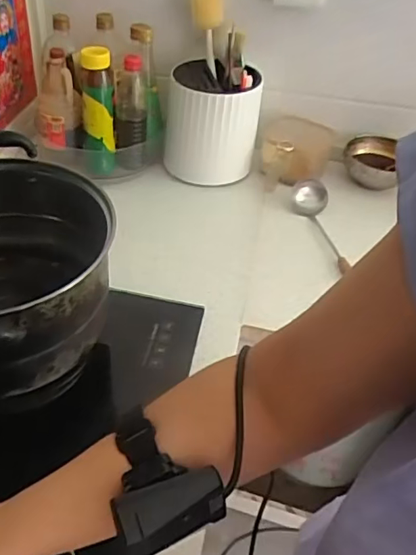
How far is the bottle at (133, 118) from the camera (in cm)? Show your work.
Opposite edges: (131, 52), (131, 169)
Actual size ≈ 22.5 cm
Size in the image = 169 - 52 = 117 px
Focal length ≈ 520 px
Distance from the camera = focal length * actual size / size in the image = 520 * 22.5 / 117 = 100.0 cm
